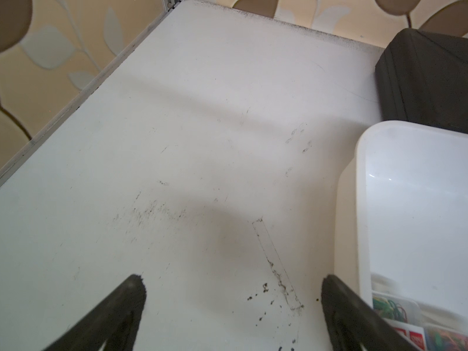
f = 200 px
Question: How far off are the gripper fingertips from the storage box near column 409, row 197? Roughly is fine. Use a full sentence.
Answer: Measured at the fingertips, my distance to the storage box near column 409, row 197 is 243 millimeters.

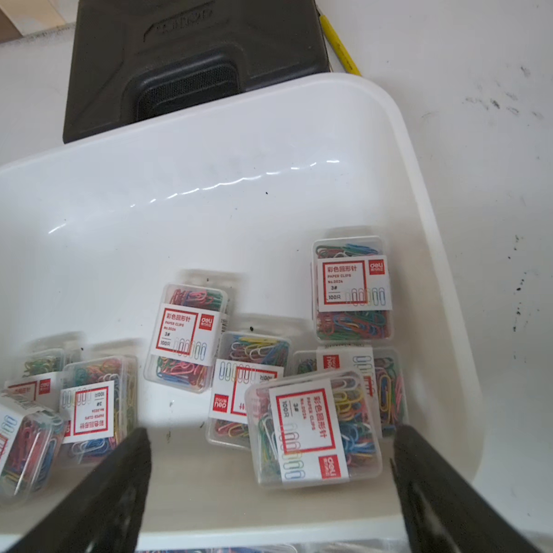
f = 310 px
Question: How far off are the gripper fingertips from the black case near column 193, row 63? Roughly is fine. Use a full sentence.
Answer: Measured at the fingertips, my distance to the black case near column 193, row 63 is 275 millimeters.

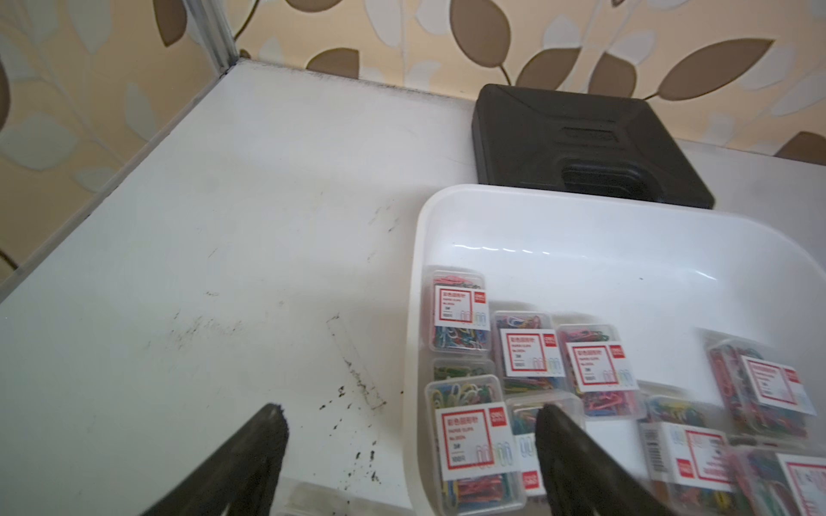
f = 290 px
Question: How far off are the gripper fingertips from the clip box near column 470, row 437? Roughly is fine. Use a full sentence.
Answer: Measured at the fingertips, my distance to the clip box near column 470, row 437 is 103 millimeters.

